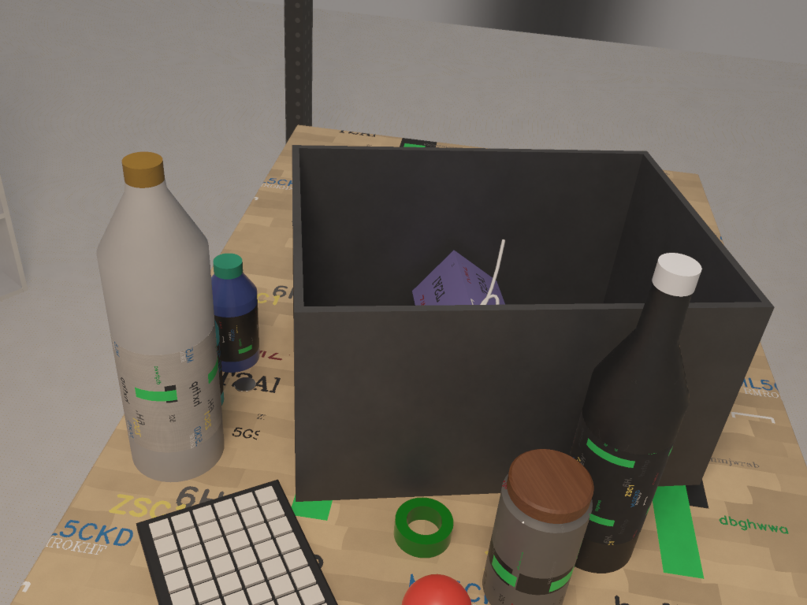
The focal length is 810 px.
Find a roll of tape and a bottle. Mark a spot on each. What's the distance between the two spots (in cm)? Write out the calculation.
Roll of tape: at (420, 541), depth ≈ 70.5 cm
Bottle: at (161, 326), depth ≈ 65.6 cm
Offset across the image ≈ 28.3 cm
Depth offset = 70.5 − 65.6 = 4.9 cm
Total distance = √(offset across the image² + depth offset²) = √(28.3² + 4.9²) = 28.7 cm
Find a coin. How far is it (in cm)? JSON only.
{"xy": [245, 384], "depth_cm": 87.6}
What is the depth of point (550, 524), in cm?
59.6
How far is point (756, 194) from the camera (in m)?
3.368
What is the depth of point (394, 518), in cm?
74.7
